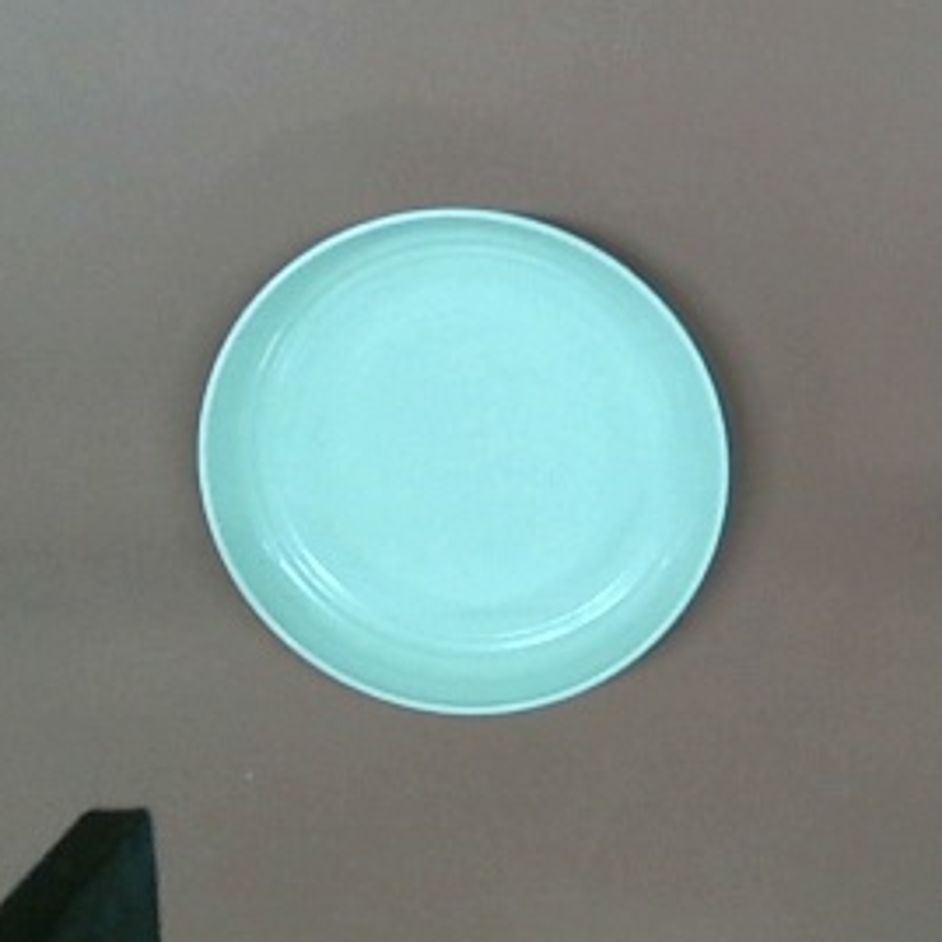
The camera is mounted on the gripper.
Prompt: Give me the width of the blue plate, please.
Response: 20 centimeters

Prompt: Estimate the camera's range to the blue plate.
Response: 53 centimeters

